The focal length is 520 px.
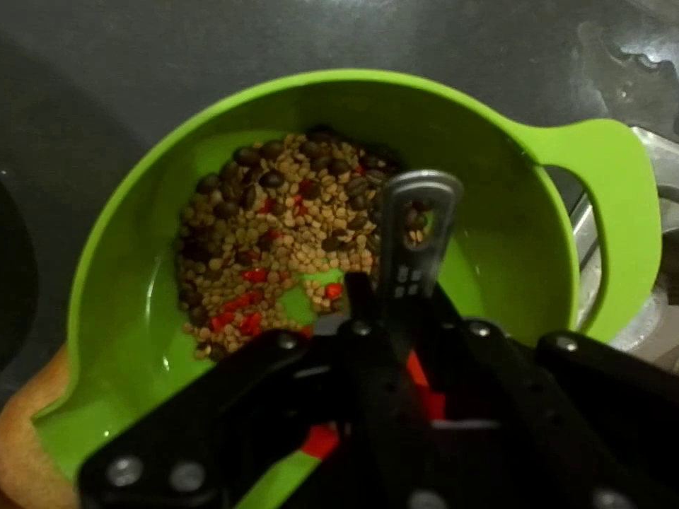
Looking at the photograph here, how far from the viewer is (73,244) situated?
24.3 centimetres

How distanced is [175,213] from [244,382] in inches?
5.31

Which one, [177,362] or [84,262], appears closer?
[84,262]

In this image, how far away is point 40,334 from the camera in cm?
25.3

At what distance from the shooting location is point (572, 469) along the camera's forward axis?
0.077 m

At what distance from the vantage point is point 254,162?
22.5cm

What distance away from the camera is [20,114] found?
8.72 inches

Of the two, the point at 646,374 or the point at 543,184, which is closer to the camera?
the point at 646,374

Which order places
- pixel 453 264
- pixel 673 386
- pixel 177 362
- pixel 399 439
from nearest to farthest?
pixel 399 439 → pixel 673 386 → pixel 177 362 → pixel 453 264

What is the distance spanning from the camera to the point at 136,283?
210 millimetres

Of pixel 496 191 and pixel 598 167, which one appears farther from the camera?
pixel 496 191

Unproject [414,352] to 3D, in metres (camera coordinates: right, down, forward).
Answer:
(0.023, 0.030, 0.163)

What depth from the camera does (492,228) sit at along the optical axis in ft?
0.789

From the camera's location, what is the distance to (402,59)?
25.2 cm

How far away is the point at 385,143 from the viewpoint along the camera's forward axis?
232 mm

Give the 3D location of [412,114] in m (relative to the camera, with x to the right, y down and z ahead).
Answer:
(0.026, -0.051, 0.192)

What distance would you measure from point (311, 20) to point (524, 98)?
11.5 centimetres

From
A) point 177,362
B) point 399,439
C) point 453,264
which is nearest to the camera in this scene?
point 399,439

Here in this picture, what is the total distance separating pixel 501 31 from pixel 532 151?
0.341 ft

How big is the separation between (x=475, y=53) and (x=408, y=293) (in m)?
0.160

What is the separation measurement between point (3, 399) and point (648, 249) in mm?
311

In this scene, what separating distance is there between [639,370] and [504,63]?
19.1 centimetres

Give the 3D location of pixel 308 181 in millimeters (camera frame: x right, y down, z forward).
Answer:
(-14, -33, 235)
